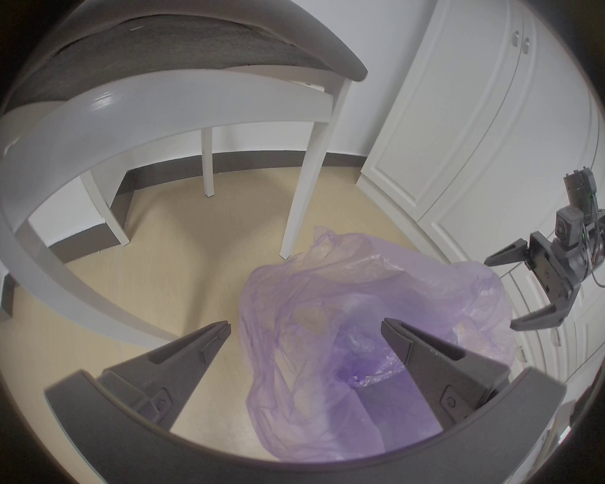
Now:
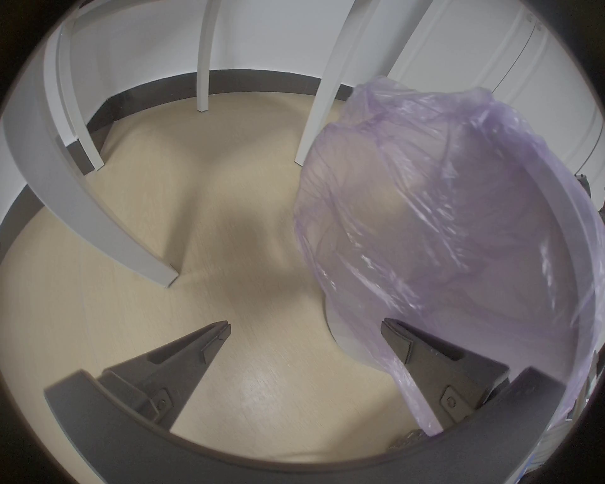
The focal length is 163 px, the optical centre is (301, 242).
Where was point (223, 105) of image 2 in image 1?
[227, 188]
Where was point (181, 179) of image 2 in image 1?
[193, 272]
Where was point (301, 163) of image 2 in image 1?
[284, 256]
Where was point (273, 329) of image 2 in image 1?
[253, 388]
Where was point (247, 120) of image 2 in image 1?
[246, 209]
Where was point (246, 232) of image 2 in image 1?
[239, 321]
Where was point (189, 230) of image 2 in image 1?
[200, 317]
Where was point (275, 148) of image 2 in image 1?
[266, 241]
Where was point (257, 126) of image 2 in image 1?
[253, 216]
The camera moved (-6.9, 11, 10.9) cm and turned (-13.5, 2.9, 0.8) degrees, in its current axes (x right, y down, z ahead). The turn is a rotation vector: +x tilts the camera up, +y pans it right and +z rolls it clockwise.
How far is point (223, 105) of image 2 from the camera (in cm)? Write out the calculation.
Same point in image 1: (227, 188)
Lens distortion: too large to triangulate
Estimated depth ≈ 39.6 cm
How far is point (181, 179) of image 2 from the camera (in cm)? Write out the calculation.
Same point in image 1: (193, 272)
Lens distortion: too large to triangulate
Estimated depth ≈ 24.4 cm
